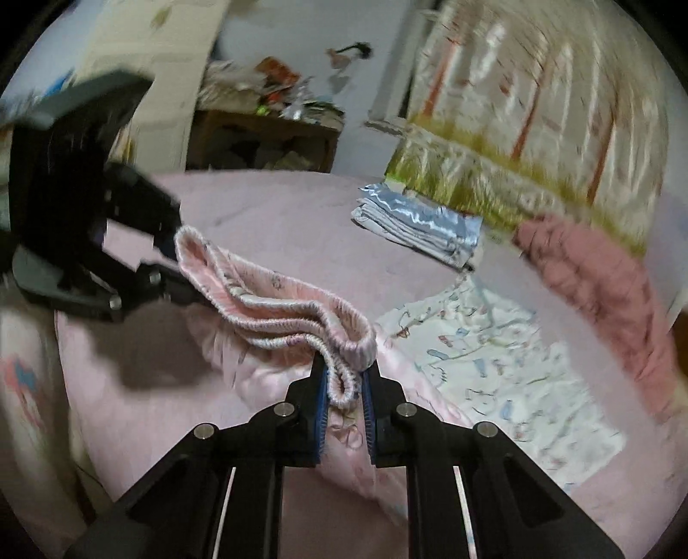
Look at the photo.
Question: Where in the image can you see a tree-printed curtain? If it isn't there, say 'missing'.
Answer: (x=538, y=121)

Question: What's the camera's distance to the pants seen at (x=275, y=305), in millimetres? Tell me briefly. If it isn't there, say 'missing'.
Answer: About 129 millimetres.

